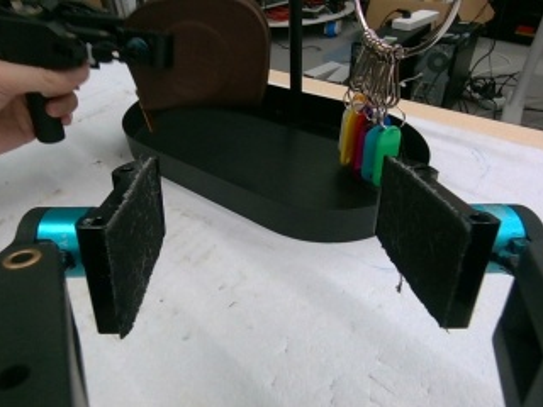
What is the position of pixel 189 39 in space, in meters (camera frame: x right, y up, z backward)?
(-0.061, 0.120, -0.266)

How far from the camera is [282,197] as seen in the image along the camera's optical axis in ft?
0.967

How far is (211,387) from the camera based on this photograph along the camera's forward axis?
18.3 centimetres

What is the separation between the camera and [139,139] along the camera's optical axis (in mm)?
374

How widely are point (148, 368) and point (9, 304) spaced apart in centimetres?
15.5

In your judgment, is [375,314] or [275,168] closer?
[375,314]

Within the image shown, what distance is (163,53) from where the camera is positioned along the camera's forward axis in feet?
0.853

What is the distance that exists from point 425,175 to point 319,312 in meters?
0.135

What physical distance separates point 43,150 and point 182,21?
0.230 metres

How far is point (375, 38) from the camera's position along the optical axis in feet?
0.781

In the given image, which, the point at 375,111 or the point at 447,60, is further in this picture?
the point at 447,60

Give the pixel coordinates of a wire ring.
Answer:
[399,29]

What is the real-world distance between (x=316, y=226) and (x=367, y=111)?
0.298ft

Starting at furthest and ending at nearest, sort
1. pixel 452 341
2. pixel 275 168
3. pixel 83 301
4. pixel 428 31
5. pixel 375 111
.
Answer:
pixel 428 31, pixel 275 168, pixel 375 111, pixel 83 301, pixel 452 341

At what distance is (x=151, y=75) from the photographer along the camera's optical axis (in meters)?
0.281

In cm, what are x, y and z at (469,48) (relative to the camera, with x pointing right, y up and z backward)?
(82.5, 65.2, -161.2)

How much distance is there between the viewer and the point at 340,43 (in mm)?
2597

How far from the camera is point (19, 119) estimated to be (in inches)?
11.29
